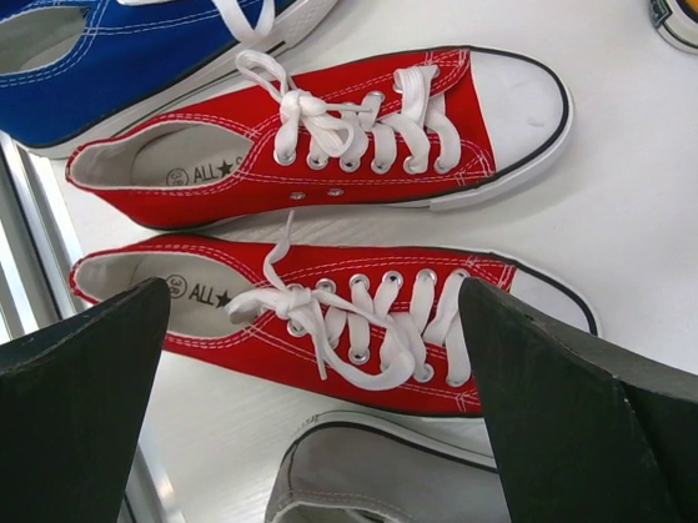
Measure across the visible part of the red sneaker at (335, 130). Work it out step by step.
Actual span ~ 23.8 cm
Edges: (78, 149), (571, 113)
Apparent span = sqrt((571 - 78)**2 + (149 - 113)**2) = 494 px
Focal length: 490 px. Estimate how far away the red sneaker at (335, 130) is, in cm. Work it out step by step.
Depth = focal length * actual span / apparent span = 490 * 23.8 / 494 = 23.6 cm
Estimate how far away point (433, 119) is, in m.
0.239
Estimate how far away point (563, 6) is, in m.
0.291
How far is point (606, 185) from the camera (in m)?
0.276
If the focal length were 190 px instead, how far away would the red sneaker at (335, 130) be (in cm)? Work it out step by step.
Depth = focal length * actual span / apparent span = 190 * 23.8 / 494 = 9.2 cm
